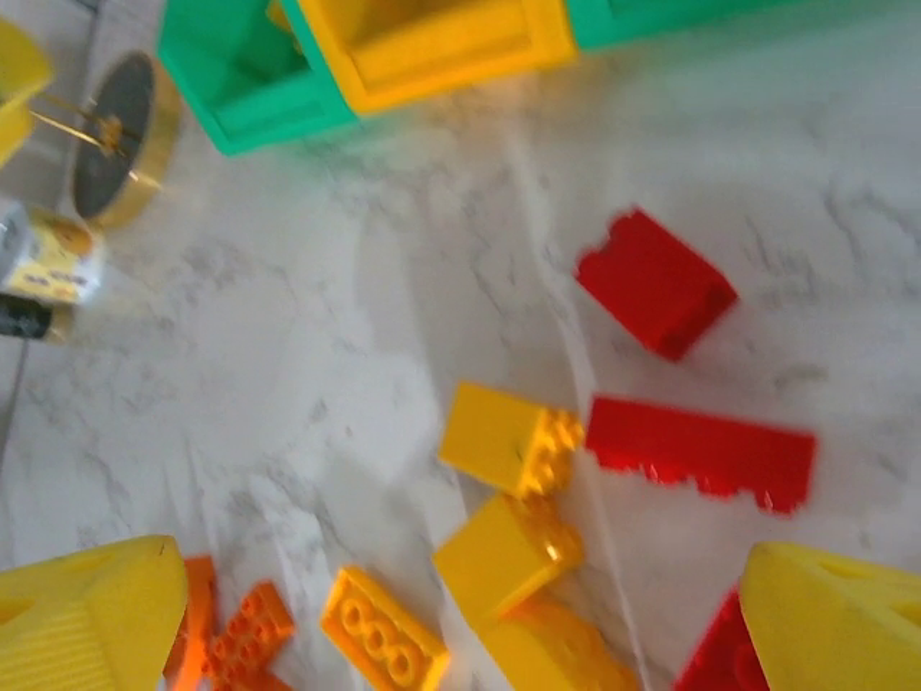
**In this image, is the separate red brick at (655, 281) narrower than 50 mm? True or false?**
true

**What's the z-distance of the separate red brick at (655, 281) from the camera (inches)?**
roughly 7.0 in

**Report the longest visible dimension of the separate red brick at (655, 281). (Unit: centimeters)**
roughly 4.7 cm

